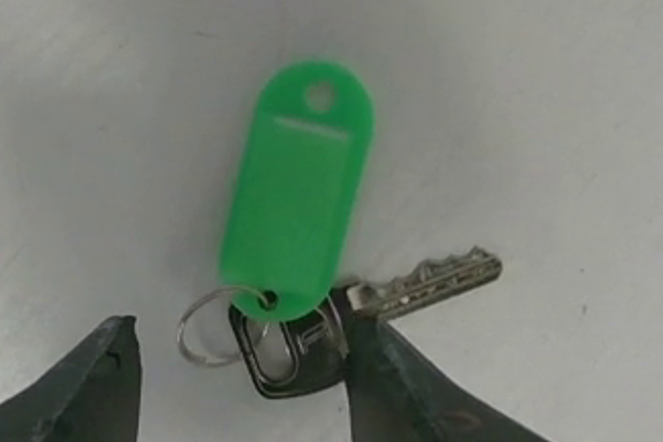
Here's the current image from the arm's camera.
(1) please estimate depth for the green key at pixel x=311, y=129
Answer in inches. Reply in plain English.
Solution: The green key at pixel x=311, y=129 has a depth from the camera of 6.4 in.
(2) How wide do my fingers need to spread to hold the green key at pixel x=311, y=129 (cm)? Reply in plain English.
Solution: Measured across, the green key at pixel x=311, y=129 comes to 2.2 cm.
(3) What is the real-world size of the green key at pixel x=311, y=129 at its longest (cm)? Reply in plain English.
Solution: At full length, the green key at pixel x=311, y=129 measures close to 4.9 cm.
